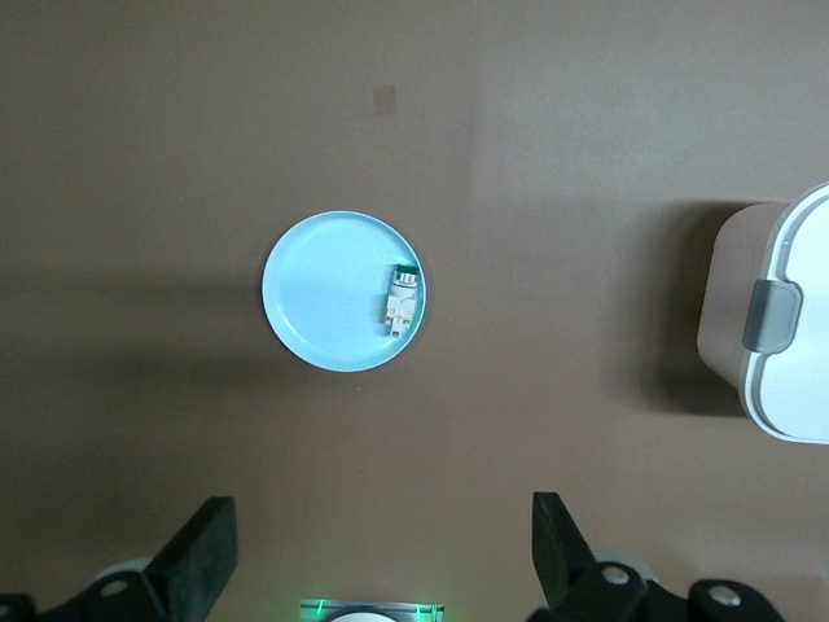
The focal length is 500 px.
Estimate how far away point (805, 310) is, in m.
0.433
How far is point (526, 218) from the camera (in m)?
0.565
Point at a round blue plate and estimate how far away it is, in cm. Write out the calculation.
Position in the image: (327, 277)
Edge pixels: (262, 291), (425, 291)
Apparent size = 425 - 262 = 163 px
Real size: about 18.6 cm
Distance from the camera = focal length * real size / apparent size = 500 * 18.6 / 163 = 57.1 cm
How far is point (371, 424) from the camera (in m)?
0.621
